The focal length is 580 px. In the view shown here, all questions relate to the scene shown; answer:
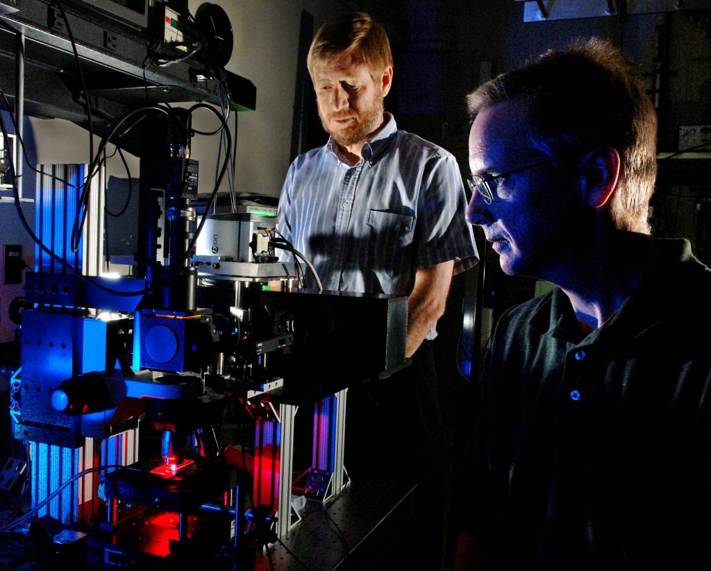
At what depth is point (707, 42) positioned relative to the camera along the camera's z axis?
3.84 meters

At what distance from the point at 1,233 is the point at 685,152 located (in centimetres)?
313

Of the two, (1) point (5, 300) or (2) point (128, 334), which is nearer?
(2) point (128, 334)

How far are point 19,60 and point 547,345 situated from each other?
3.99 feet

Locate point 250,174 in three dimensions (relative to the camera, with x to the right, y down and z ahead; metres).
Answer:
(-0.59, -0.62, 3.23)

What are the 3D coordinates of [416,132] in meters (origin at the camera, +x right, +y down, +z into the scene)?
(0.49, -1.21, 4.59)

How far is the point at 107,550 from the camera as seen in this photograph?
1118 millimetres

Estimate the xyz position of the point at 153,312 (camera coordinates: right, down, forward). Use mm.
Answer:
(-376, 50, 1071)

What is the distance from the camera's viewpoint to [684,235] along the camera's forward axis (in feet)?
12.6

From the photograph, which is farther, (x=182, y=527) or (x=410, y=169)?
(x=410, y=169)

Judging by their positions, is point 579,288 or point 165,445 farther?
point 165,445

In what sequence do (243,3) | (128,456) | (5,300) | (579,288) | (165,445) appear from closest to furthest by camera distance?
(579,288)
(165,445)
(128,456)
(5,300)
(243,3)

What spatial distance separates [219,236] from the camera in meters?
1.50

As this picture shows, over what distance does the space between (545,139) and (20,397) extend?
3.89ft

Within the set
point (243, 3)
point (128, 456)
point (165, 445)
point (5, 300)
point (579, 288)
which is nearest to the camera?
point (579, 288)

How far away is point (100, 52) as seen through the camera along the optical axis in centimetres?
127

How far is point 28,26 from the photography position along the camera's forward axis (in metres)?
1.10

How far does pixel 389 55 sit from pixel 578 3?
236 centimetres

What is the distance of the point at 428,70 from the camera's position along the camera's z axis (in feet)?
15.0

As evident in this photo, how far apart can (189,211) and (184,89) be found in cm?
62

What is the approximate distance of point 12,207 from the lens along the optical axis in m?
1.81

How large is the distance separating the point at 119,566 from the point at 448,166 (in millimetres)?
1521

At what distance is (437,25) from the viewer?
4543 mm
